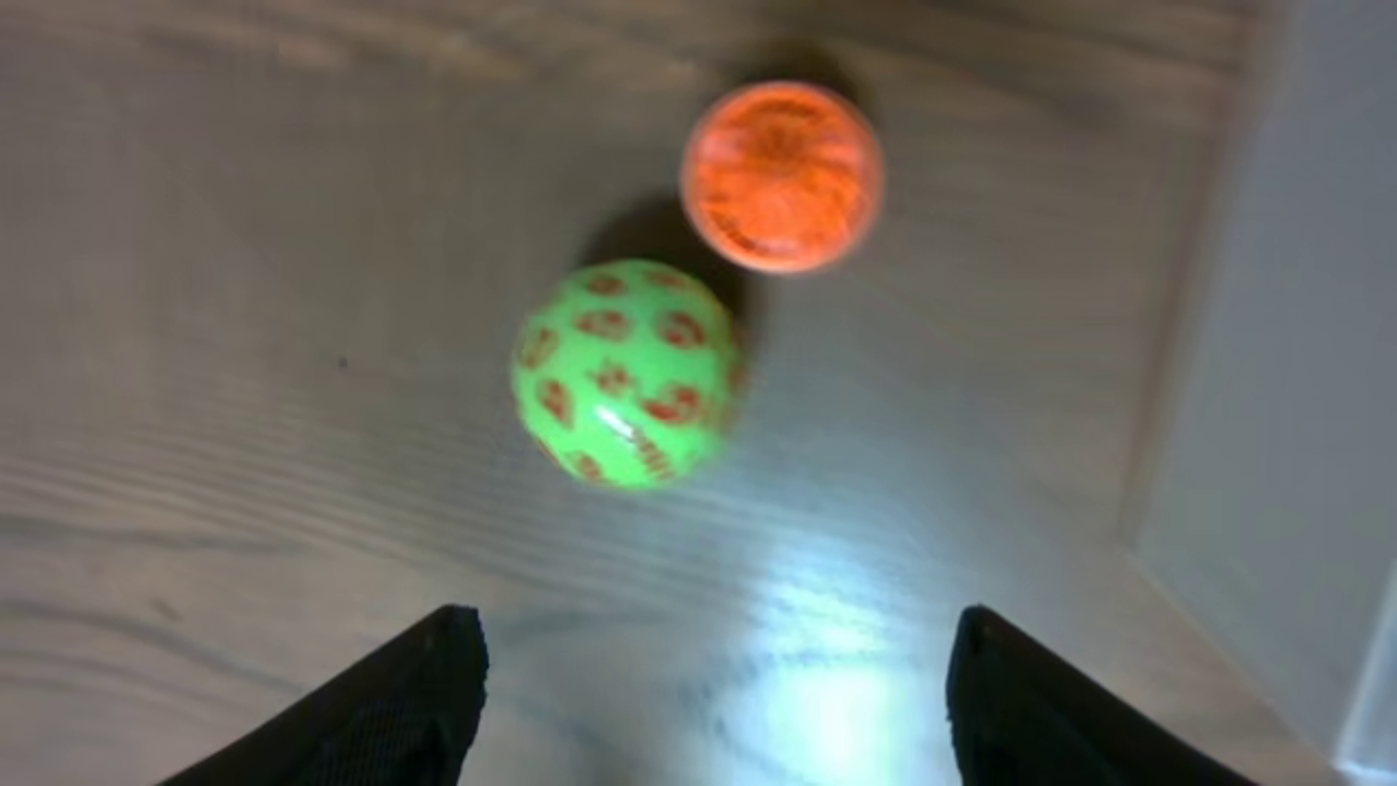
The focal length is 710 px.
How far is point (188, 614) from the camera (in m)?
0.294
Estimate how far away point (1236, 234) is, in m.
0.205
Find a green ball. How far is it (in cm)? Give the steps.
Location: (627, 356)
Endpoints: (514, 374), (741, 374)
Size in pixels = 741 - 514 = 227 px
Physical size ≈ 6.1 cm
Distance from the camera = focal length · physical size / size in pixels = 710 · 6.1 / 227 = 19.1 cm
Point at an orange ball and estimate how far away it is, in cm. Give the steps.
Location: (782, 156)
Endpoints: (782, 81), (782, 271)
Size in pixels = 271 - 81 = 190 px
Physical size ≈ 5.1 cm
Distance from the camera = focal length · physical size / size in pixels = 710 · 5.1 / 190 = 19.1 cm
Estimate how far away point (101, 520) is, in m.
0.289
